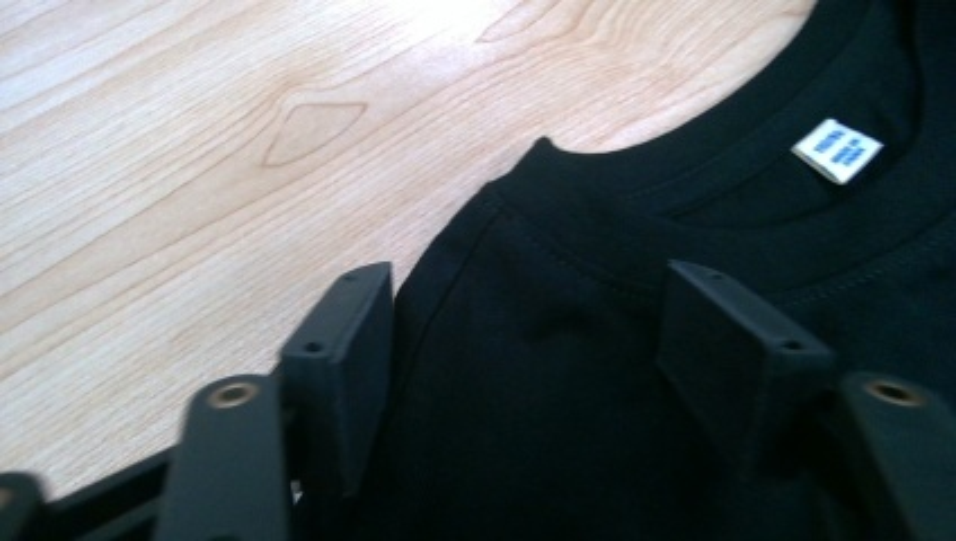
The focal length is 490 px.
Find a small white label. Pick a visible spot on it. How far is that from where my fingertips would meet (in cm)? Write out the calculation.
Where the fingertips would meet: pixel (520, 303), depth ≈ 11.4 cm
Small white label: pixel (835, 149), depth ≈ 12.3 cm
Ahead = object depth - fingertip depth = 12.3 - 11.4 = 0.9 cm
Right of the fingertips ≈ 8.0 cm
Down from the fingertips ≈ -3.8 cm
Distance = √(ahead² + right² + down²) = √(0.9² + 8.0² + (-3.8)²) = 8.9 cm
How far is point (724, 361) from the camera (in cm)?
7.3
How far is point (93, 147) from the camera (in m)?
0.128
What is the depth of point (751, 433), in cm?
6.8
